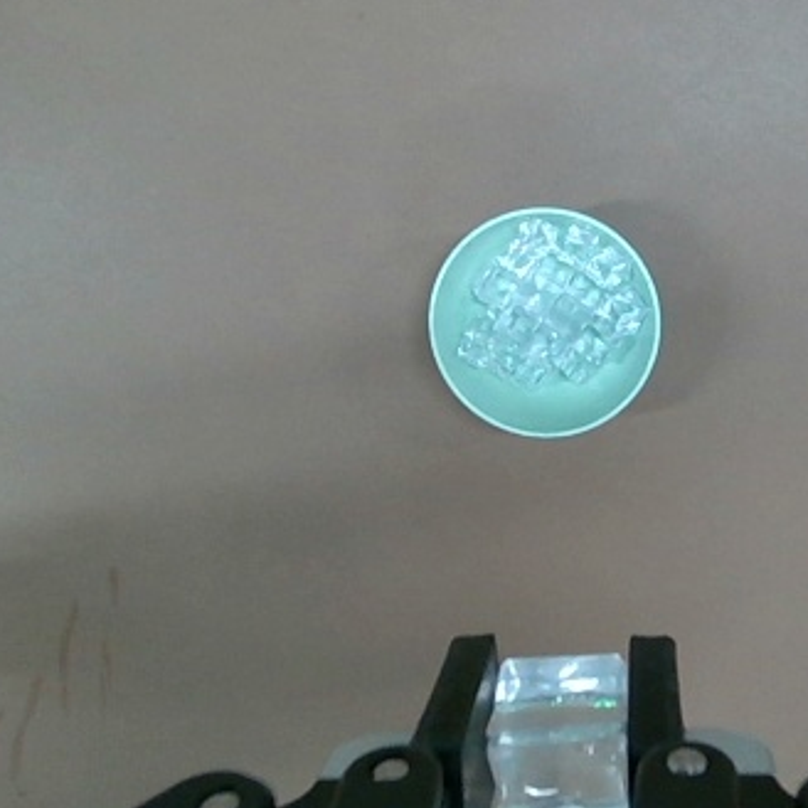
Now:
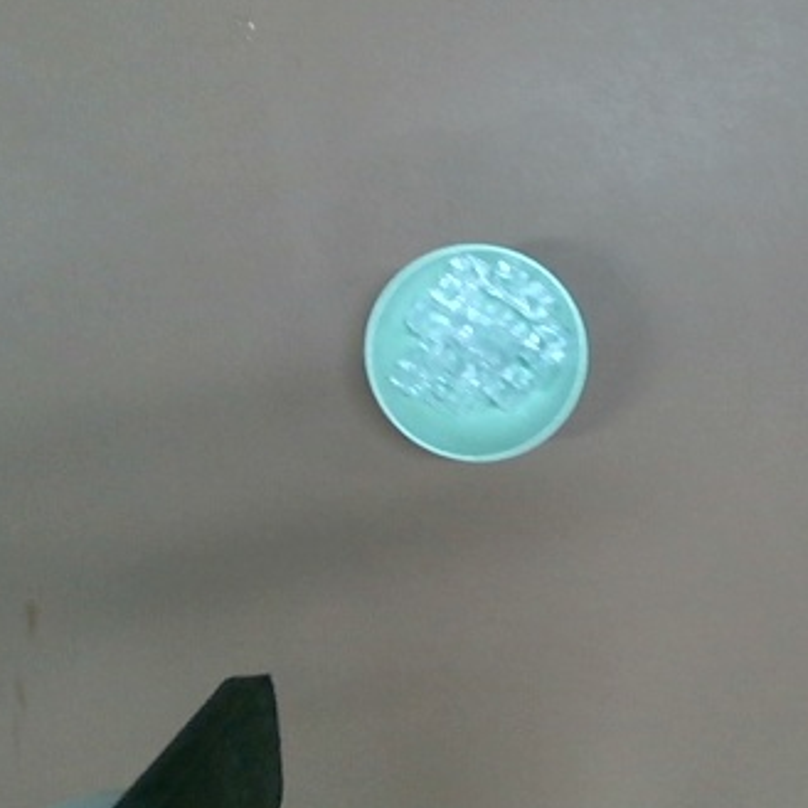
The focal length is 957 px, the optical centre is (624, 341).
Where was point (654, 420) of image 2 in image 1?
[736, 395]
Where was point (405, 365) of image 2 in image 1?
[471, 336]
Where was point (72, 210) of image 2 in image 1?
[140, 175]
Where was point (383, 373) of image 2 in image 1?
[448, 343]
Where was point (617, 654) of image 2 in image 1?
[695, 640]
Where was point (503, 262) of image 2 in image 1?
[574, 226]
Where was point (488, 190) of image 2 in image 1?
[559, 149]
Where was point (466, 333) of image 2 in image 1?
[536, 303]
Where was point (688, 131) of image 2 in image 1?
[776, 81]
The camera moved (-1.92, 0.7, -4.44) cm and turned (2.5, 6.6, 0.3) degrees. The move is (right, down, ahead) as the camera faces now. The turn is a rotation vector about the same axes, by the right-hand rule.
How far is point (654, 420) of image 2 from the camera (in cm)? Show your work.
Match in image 1: (736, 395)
Lens distortion: small
Without the rotation = (736, 395) rotated by (-2.5, -6.6, -0.3) degrees = (626, 436)
Parallax in x = 626 − 654 = -28 px
Pixels from centre = 626 − 624 = 2 px
Depth = (focal length × move right − pixels from centre × move ahead) ÷ parallax = (957 × (-1.92) − 2 × (-4.44)) ÷ (-28) = (-1837.44 − (-8.88)) ÷ (-28) = -1828.56 ÷ (-28) = 65.3 cm
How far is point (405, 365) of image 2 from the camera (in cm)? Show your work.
Match in image 1: (471, 336)
Lens distortion: small
Without the rotation = (471, 336) rotated by (-2.5, -6.6, -0.3) degrees = (355, 379)
Parallax in x = 355 − 405 = -50 px
Pixels from centre = 355 − 624 = -269 px
Depth = (focal length × move right − pixels from centre × move ahead) ÷ parallax = (957 × (-1.92) − (-269) × (-4.44)) ÷ (-50) = (-1837.44 − 1194.36) ÷ (-50) = -3031.8 ÷ (-50) = 60.6 cm
